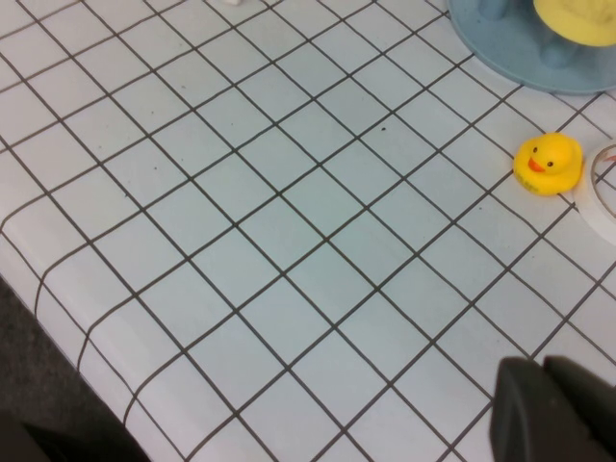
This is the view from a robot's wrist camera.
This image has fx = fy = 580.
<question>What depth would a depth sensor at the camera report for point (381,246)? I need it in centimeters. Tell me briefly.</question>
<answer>It's about 41.0 cm away.</answer>
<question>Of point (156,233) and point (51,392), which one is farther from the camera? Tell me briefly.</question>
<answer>My answer is point (51,392).</answer>
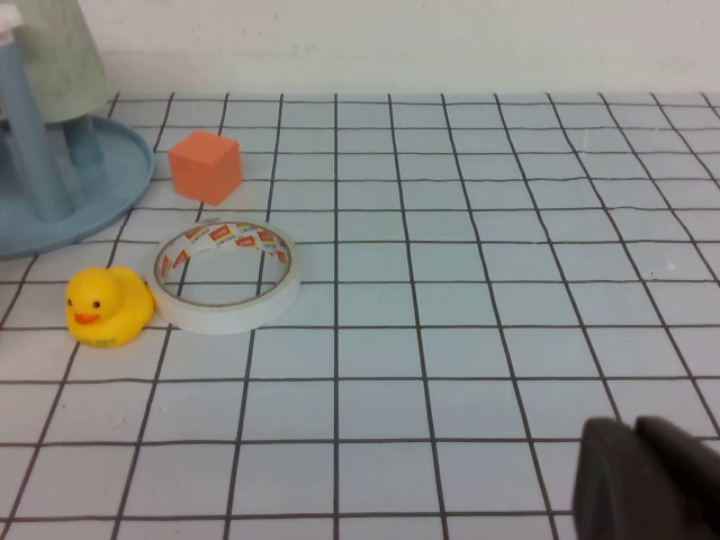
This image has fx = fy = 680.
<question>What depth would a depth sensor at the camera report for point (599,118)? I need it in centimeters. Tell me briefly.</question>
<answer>It's about 62.8 cm away.</answer>
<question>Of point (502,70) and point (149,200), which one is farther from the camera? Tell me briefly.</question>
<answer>My answer is point (502,70).</answer>
